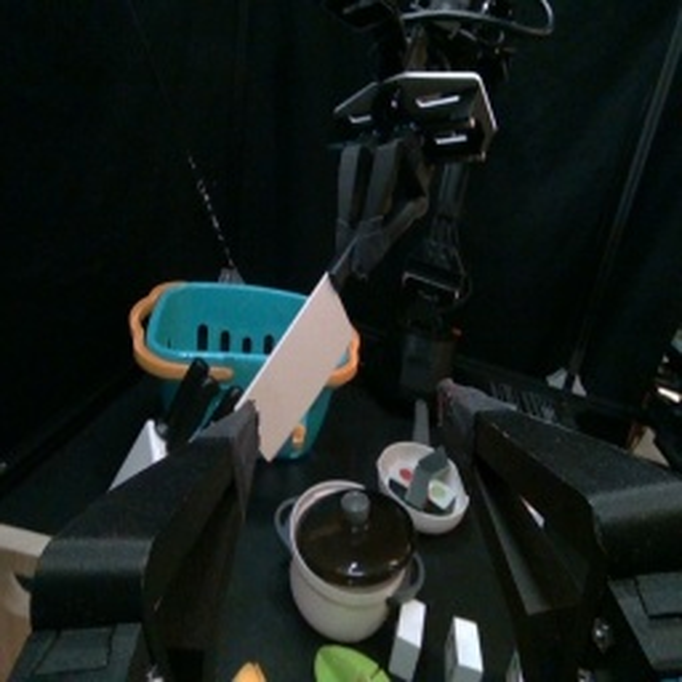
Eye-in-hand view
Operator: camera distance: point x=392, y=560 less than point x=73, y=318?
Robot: Yes.
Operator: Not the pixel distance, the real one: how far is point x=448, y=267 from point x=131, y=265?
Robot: 42.7 centimeters.
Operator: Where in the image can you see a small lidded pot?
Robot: x=355, y=539
